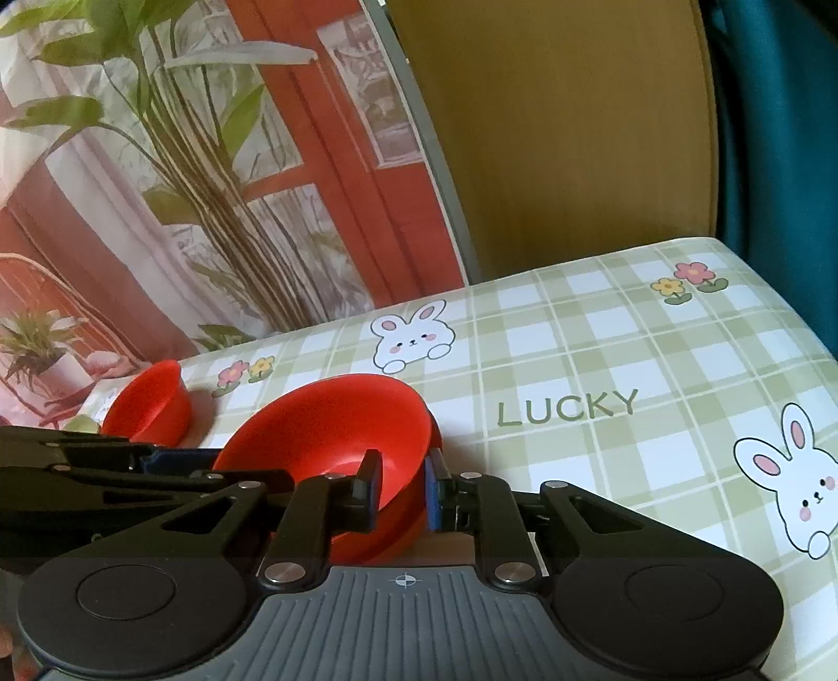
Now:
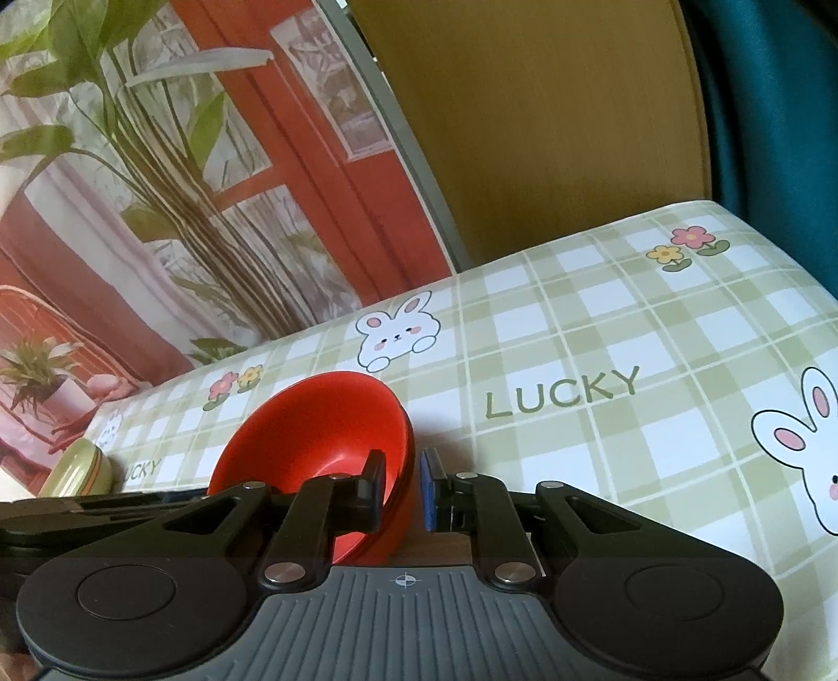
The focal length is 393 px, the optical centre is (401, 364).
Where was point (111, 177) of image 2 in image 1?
[137, 156]
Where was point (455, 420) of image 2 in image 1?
[468, 425]
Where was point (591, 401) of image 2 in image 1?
[593, 417]
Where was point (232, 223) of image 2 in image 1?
[256, 215]
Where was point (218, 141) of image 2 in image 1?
[251, 133]
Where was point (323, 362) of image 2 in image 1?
[338, 360]
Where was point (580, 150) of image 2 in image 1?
[596, 179]
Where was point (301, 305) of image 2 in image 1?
[314, 301]
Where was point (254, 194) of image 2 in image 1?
[282, 189]
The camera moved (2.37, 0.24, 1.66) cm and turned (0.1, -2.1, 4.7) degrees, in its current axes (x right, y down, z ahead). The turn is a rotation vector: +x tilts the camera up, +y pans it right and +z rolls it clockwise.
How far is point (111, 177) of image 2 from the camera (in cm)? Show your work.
Same point in image 1: (137, 156)
Lens distortion: too large to triangulate
Depth ≈ 30.0 cm
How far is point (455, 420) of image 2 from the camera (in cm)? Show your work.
Same point in image 1: (468, 425)
Lens distortion: small
Corrected for the turn = (468, 425) rotated by (-0.1, 2.1, -4.7) degrees = (488, 420)
Parallax in x = 488 - 455 = 33 px
Pixels from centre = 488 - 401 = 87 px
Depth = (focal length · move right - pixels from centre · move ahead) / parallax = (393 · 2.37 - 87 · 1.66) / 33 = (931.41 - 144.42) / 33 = 786.99 / 33 = 23.8 cm
